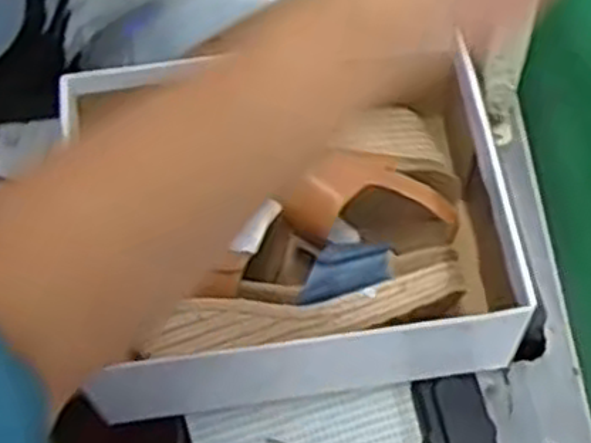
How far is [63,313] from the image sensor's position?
1.139 feet

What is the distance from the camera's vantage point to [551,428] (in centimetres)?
69.0

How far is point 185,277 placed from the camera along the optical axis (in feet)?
1.223

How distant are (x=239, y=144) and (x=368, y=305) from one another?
309 millimetres

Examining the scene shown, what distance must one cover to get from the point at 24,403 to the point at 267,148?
0.123 meters

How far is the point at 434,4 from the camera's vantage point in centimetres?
32.7

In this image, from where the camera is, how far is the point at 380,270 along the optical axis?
63.4 centimetres

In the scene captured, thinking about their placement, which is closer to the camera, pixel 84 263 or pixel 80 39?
pixel 84 263

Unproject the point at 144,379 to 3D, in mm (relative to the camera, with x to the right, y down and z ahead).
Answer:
(-109, 114, 676)

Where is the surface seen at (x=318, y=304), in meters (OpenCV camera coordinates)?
(0.016, 0.056, 0.629)

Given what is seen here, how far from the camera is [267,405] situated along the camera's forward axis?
0.702 meters

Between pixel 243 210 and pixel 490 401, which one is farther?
pixel 490 401

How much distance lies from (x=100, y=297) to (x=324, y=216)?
1.056ft

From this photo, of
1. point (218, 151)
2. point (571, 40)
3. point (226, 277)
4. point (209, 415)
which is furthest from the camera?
point (571, 40)

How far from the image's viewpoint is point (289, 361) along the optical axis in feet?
2.301

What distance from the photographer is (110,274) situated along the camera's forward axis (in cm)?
34.9

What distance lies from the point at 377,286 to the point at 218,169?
303mm

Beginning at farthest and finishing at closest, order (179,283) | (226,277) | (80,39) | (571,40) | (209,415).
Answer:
(571,40) → (80,39) → (209,415) → (226,277) → (179,283)

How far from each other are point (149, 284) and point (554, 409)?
0.433 metres

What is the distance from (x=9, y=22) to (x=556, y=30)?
0.511 meters

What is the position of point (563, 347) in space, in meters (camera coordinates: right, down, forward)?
(0.207, 0.097, 0.717)

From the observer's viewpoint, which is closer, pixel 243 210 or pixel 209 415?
pixel 243 210

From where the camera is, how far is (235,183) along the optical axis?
347 millimetres
